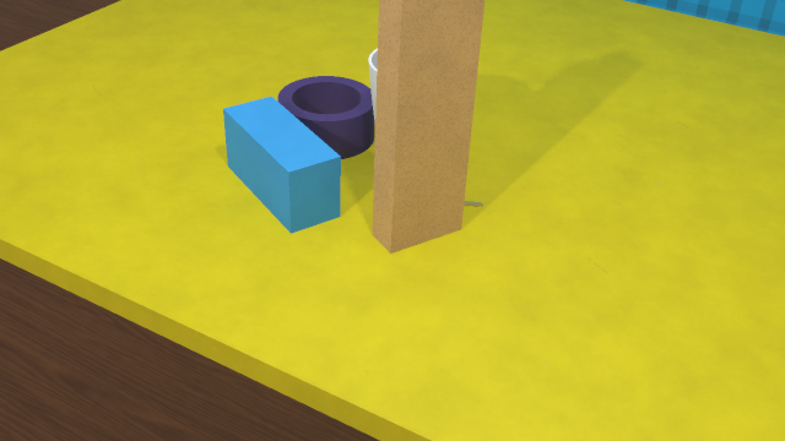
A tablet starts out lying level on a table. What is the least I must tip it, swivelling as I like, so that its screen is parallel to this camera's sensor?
Approx. 55 degrees.

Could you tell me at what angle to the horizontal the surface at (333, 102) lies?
Approx. 90 degrees.

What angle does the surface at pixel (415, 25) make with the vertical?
Approx. 0 degrees.

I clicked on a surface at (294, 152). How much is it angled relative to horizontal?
Approx. 0 degrees.

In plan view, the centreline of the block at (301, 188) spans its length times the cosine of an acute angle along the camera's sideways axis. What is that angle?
Approx. 56 degrees.

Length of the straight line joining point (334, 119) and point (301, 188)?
Approx. 13.4 cm.

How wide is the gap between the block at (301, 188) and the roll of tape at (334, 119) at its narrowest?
Approx. 1.5 cm.

